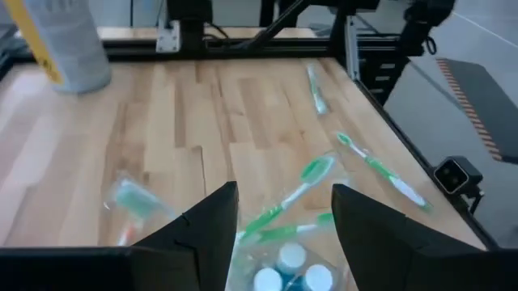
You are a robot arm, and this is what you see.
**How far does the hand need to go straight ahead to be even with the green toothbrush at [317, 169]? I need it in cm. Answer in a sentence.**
Along where the gripper points, the separation between its tips and the green toothbrush at [317, 169] is 28.6 cm.

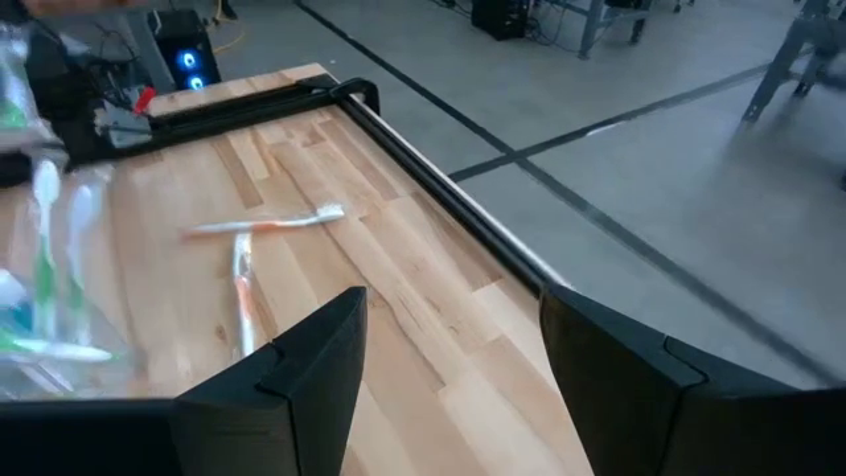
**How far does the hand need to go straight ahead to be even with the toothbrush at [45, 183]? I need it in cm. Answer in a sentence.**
Along where the gripper points, the separation between its tips and the toothbrush at [45, 183] is 20.9 cm.

